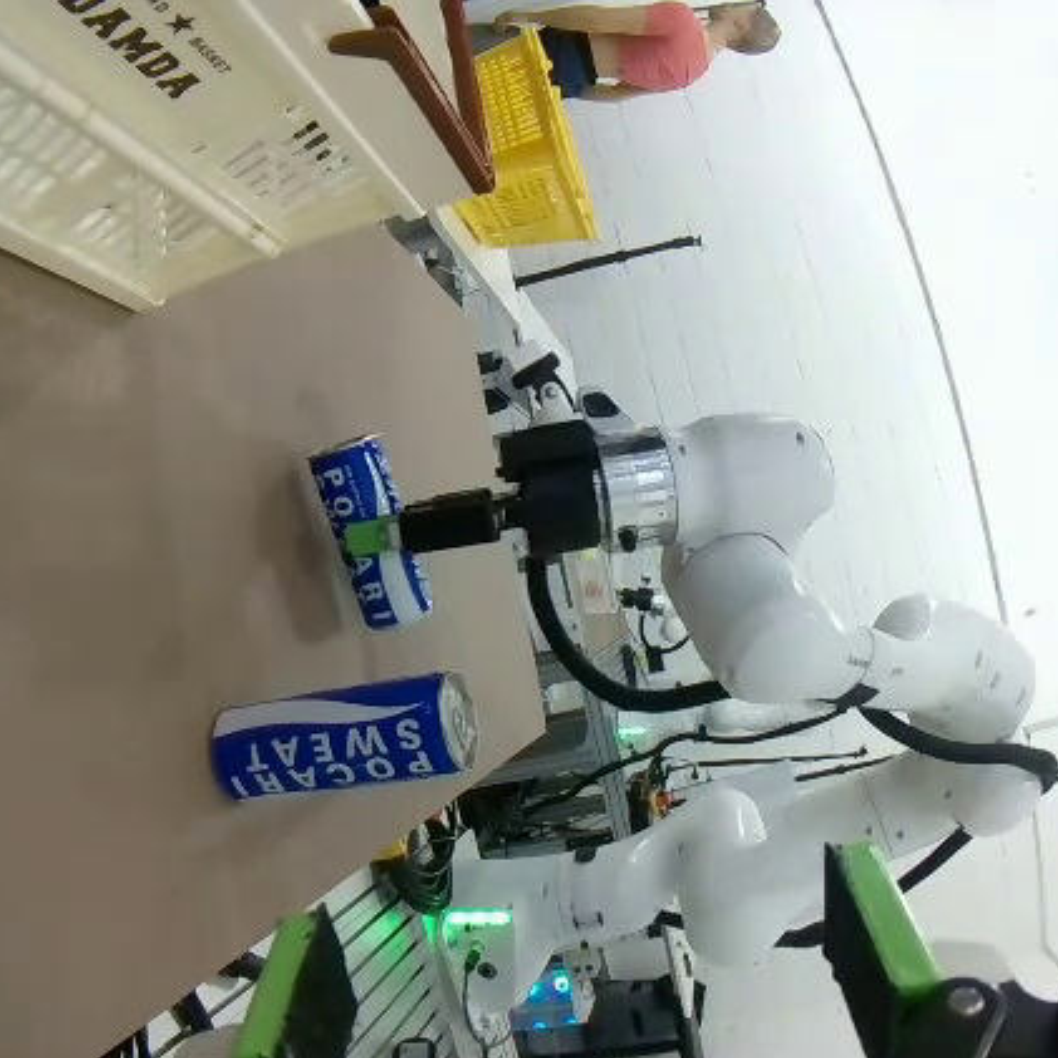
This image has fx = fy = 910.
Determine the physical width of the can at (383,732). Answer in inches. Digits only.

1.9

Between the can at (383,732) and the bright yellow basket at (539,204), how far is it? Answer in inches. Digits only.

44.0

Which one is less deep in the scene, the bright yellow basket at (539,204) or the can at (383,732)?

can

